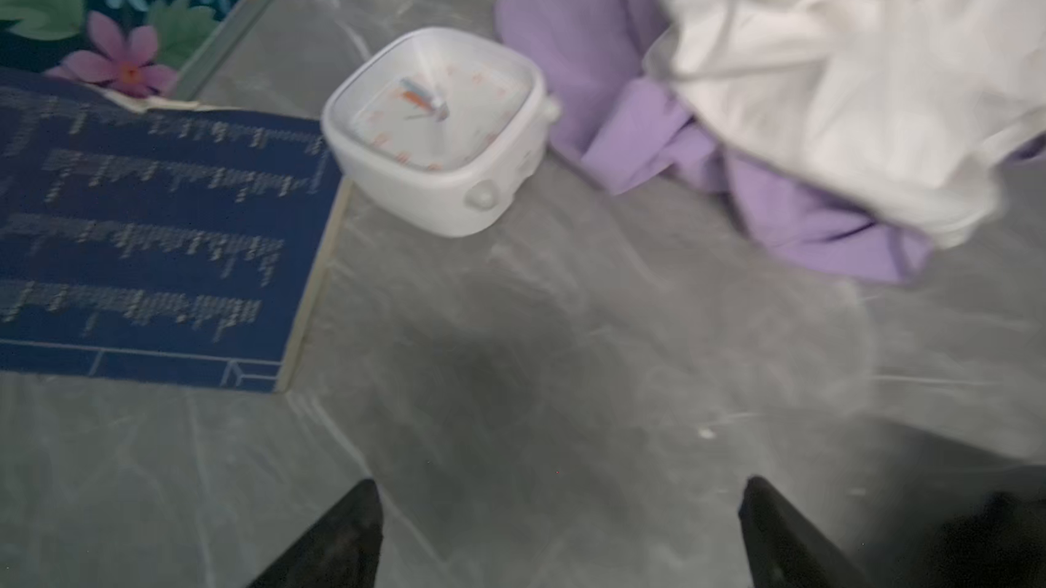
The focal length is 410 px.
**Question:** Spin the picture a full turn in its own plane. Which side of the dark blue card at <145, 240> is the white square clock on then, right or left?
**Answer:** right

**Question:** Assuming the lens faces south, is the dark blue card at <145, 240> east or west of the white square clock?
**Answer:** east

